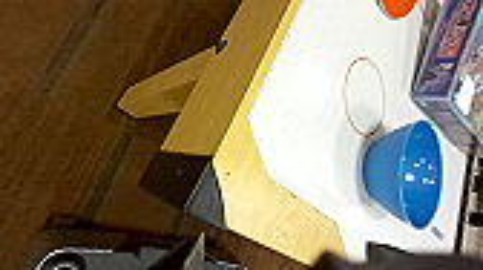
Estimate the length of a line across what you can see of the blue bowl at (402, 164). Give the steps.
Real size ≈ 12.6 cm
Edge pixels: (402, 127), (402, 219)
Size in pixels = 219 - 127 = 92 px
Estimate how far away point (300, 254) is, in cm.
30.4
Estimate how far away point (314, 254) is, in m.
0.318
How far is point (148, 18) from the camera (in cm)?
99.4
